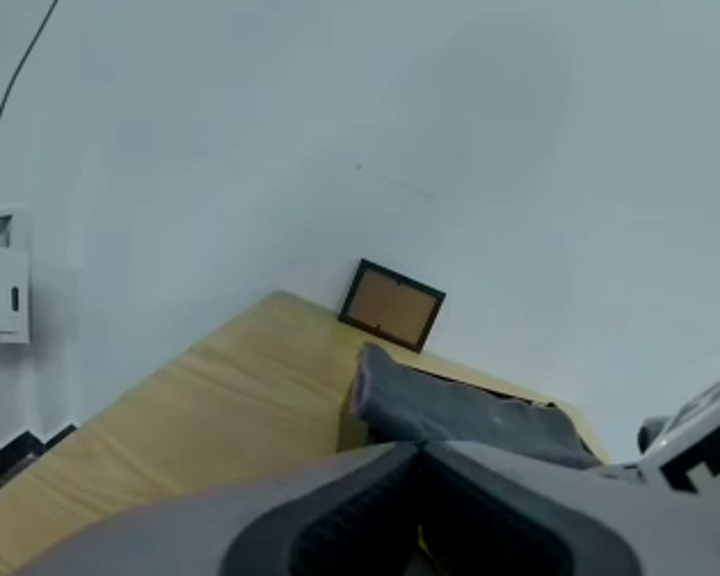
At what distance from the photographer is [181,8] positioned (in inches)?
19.71

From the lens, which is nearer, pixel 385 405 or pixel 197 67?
pixel 385 405

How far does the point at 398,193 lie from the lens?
525 mm

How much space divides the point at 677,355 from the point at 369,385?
0.656 m

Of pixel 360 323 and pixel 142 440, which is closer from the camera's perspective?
pixel 142 440

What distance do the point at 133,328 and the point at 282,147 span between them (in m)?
0.495

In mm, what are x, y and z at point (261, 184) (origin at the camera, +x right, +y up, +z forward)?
(-166, 171, 558)

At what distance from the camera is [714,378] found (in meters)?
0.499

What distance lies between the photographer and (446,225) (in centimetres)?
52.5

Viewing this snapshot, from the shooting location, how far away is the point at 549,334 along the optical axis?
54.1 cm

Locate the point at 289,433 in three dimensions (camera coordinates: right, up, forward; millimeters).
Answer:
(-68, -135, 313)

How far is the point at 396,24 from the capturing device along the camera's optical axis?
45.6cm

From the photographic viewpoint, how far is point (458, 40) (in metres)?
0.446

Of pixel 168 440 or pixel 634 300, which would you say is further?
pixel 634 300

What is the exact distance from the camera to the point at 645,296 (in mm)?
491

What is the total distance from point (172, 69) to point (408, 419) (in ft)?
2.241

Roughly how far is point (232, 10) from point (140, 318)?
614 millimetres

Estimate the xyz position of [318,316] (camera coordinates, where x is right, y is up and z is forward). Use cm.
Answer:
(-6.7, -4.7, 56.3)

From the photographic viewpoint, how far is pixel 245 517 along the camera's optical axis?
0.232 feet

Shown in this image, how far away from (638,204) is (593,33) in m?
0.302

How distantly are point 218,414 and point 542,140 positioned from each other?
22.18 inches
